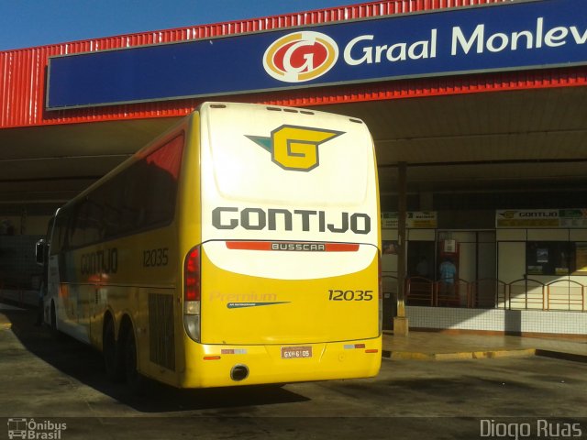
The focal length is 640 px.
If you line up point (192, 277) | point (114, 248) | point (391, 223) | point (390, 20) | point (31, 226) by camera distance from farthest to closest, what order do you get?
point (31, 226)
point (391, 223)
point (390, 20)
point (114, 248)
point (192, 277)

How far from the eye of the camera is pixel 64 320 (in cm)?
1357

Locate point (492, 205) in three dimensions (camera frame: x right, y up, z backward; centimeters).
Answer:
(659, 47, -2125)

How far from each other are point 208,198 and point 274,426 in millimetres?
2562

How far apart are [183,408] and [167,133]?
11.2 feet

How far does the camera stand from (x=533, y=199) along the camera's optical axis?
2095cm

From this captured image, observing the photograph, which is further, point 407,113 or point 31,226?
point 31,226

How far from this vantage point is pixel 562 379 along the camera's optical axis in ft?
35.4

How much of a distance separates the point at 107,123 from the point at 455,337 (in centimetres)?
1005

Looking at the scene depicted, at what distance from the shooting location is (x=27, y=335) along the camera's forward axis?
1589 centimetres

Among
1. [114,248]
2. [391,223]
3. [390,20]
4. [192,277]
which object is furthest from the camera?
[391,223]

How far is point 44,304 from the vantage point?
16500mm

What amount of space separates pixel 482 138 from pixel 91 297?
905 cm

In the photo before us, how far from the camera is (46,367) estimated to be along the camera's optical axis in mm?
10992

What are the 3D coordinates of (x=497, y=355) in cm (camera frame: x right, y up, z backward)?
(441, -292, -1383)

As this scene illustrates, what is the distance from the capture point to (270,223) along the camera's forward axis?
7219mm

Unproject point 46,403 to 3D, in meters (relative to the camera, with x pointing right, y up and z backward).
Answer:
(-3.05, -2.27, -7.91)

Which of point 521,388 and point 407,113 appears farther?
point 407,113

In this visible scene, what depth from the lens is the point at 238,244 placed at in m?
7.05

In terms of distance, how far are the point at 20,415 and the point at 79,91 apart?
890 centimetres

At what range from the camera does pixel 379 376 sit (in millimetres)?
10609

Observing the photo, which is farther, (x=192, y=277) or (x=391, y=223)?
(x=391, y=223)

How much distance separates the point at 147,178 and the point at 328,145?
2.51 m
